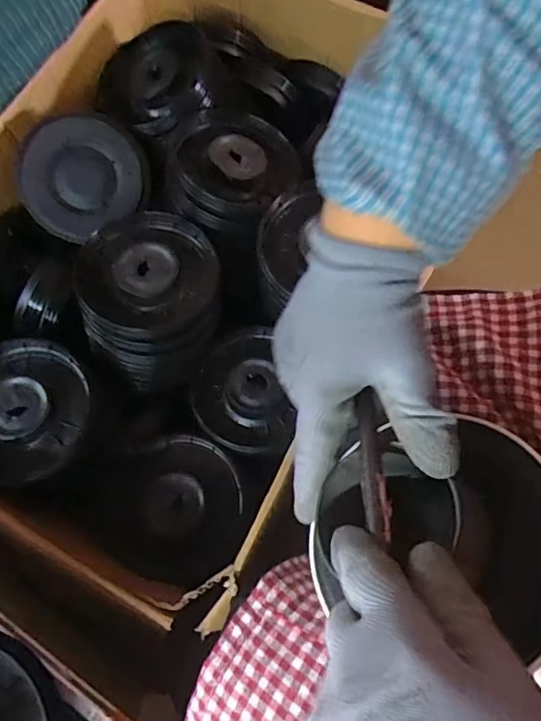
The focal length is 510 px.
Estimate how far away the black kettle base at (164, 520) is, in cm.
52.5
